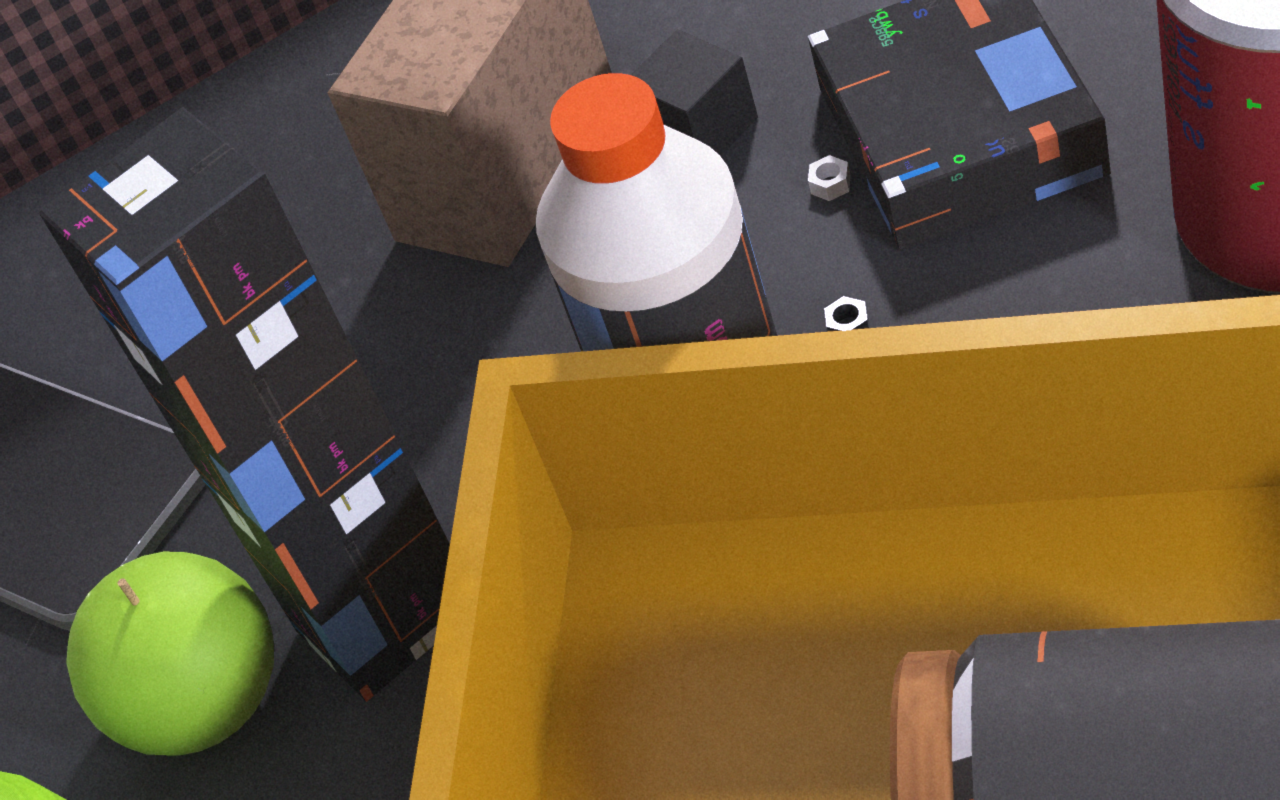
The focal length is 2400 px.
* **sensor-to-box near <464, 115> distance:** 76 cm.
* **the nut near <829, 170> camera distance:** 80 cm.
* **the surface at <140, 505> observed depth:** 77 cm.
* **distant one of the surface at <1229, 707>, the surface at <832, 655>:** The surface at <832, 655>.
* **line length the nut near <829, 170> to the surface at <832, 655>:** 19 cm.
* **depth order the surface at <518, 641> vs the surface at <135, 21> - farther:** The surface at <135, 21>.
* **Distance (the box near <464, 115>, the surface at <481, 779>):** 24 cm.
